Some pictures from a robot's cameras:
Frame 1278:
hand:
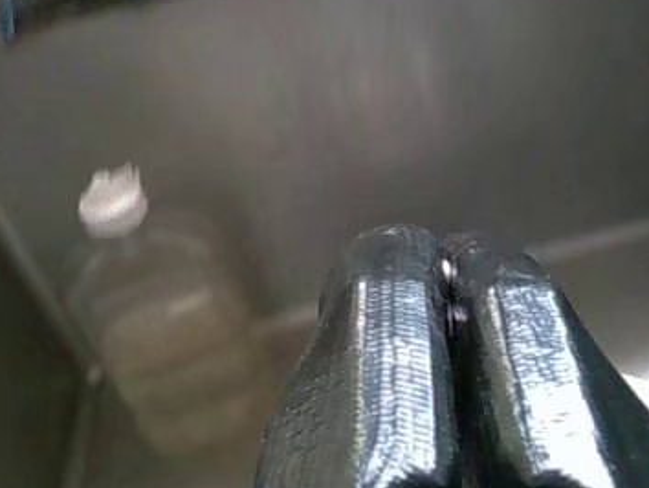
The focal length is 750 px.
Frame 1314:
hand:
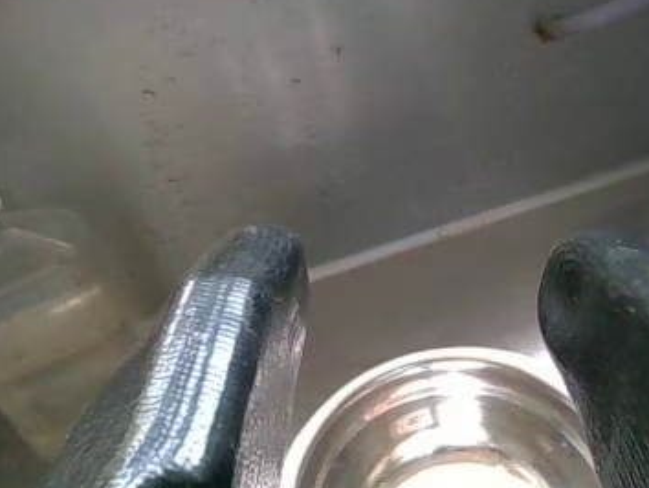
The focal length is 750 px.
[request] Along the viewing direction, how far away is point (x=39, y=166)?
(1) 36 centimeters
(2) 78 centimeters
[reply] 1
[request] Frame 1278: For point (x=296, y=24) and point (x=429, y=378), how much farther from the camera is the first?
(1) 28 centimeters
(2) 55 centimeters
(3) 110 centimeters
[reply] 1
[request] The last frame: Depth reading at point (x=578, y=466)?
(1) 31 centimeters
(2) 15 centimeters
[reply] 1
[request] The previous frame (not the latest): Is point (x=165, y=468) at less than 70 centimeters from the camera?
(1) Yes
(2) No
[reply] 1
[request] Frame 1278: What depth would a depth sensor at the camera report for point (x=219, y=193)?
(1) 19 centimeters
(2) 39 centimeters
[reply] 2
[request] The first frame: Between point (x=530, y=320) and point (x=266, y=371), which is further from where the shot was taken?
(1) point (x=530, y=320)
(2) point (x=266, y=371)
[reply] 2
